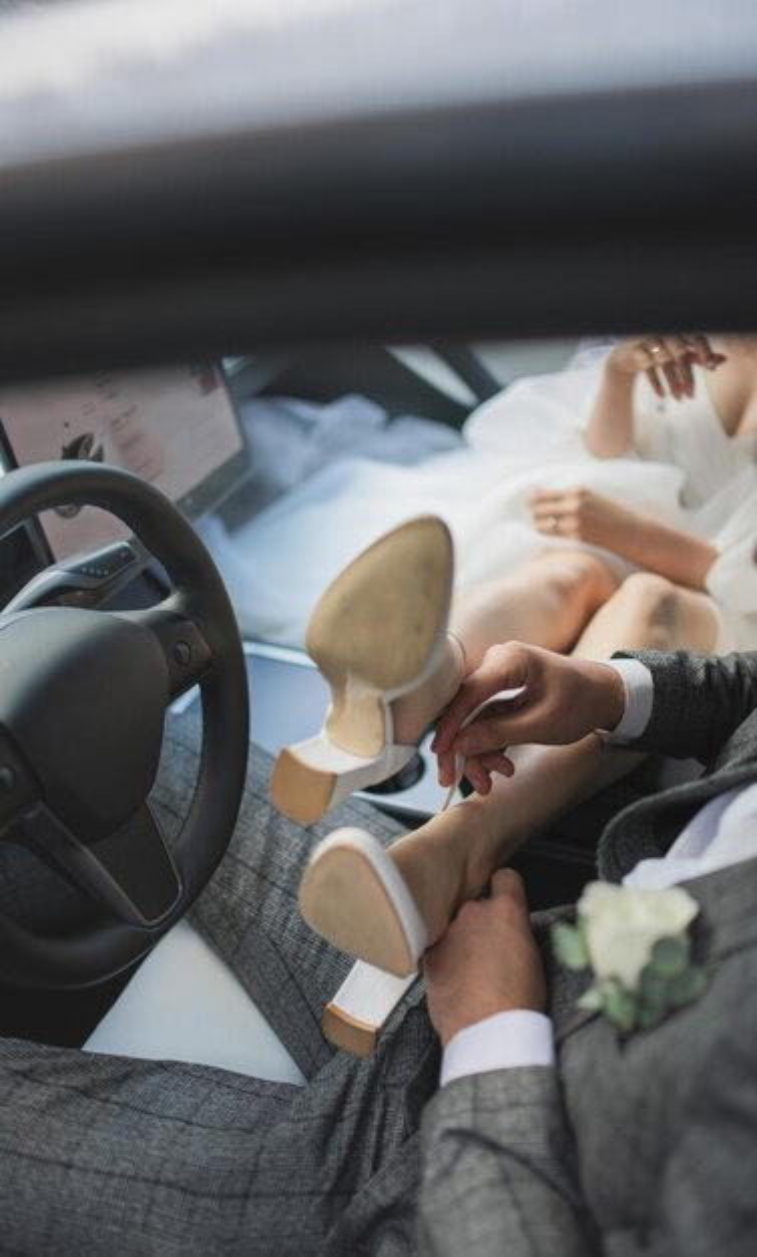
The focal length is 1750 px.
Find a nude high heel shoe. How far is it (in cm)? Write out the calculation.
Location: (370, 665)
Edge pixels: (306, 822), (426, 517)
Apparent size = √((426 − 306)² + (822 − 517)²) = 328 px
Real size ≈ 20.8 cm
Depth = focal length × real size ÷ apparent size = 1750 × 20.8 ÷ 328 = 111.0 cm
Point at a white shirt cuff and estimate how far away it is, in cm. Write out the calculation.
Location: (498, 1045)
Edge pixels: (442, 1063), (551, 1029)
Apparent size = √((551 − 442)² + (1063 − 1029)²) = 114 px
Real size ≈ 7.5 cm
Depth = focal length × real size ÷ apparent size = 1750 × 7.5 ÷ 114 = 115.1 cm
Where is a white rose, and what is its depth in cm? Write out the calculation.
Location: (629, 926)
Edge pixels: (587, 948), (689, 896)
Apparent size = √((689 − 587)² + (948 − 896)²) = 114 px
Real size ≈ 6.5 cm
Depth = focal length × real size ÷ apparent size = 1750 × 6.5 ÷ 114 = 99.8 cm
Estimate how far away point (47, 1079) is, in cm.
131.0
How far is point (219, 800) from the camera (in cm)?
137.9
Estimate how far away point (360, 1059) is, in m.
1.281
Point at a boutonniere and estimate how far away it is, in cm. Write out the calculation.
Location: (633, 952)
Edge pixels: (585, 888), (673, 1011)
Apparent size = √((673 − 585)² + (1011 − 888)²) = 151 px
Real size ≈ 8.6 cm
Depth = focal length × real size ÷ apparent size = 1750 × 8.6 ÷ 151 = 99.7 cm
